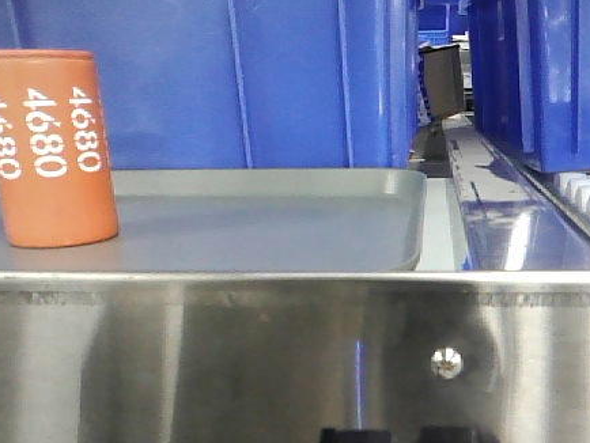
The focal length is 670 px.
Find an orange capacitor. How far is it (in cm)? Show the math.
Location: (44, 147)
Opposite edges: (32, 49), (65, 246)
Apparent span = √((65 - 32)² + (246 - 49)²) = 200 px
True span ≈ 8.0 cm
Depth = focal length × true span / apparent span = 670 × 8.0 / 200 = 26.8 cm
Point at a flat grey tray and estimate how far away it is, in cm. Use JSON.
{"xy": [303, 219], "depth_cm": 36.0}
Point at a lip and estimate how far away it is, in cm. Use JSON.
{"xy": [210, 381], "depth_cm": 19.7}
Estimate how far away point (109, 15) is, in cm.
40.8
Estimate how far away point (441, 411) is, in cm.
19.7
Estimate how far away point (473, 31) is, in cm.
81.4
